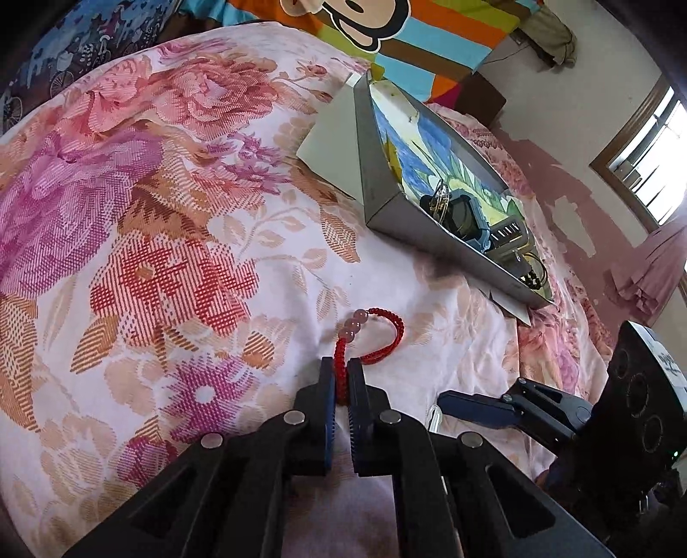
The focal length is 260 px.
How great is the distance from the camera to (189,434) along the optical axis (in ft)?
0.197

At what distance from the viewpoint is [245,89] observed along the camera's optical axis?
0.530ft

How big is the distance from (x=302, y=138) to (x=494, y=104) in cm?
195.5

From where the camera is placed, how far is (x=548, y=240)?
76.0 cm

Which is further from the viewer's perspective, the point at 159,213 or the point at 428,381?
the point at 428,381

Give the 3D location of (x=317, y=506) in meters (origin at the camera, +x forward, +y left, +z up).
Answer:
(0.069, 0.008, -0.070)

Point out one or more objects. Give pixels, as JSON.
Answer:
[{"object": "red bracelet", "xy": [372, 339]}]

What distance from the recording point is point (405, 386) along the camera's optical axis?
123 millimetres

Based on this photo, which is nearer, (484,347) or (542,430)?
(542,430)

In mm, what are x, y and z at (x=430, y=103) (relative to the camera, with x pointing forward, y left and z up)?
(953, -434, 937)

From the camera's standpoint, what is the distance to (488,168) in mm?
369

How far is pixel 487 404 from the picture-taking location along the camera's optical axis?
0.138 meters

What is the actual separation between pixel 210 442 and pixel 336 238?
111 mm

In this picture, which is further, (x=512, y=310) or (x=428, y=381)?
(x=512, y=310)

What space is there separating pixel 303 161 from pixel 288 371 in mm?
138

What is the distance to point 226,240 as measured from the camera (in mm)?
93

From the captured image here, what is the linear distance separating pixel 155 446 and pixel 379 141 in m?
0.199

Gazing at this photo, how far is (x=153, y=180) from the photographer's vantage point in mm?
83
